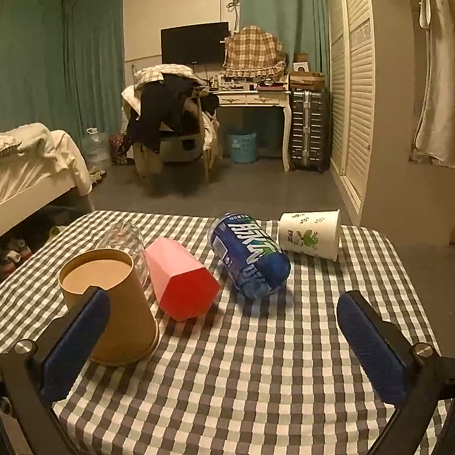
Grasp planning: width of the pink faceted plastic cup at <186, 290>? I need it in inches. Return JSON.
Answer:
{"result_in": 2.2}
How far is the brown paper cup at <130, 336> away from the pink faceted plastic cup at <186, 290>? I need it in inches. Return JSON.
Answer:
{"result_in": 2.9}
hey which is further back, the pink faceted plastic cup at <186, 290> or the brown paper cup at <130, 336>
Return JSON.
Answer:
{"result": "pink faceted plastic cup"}
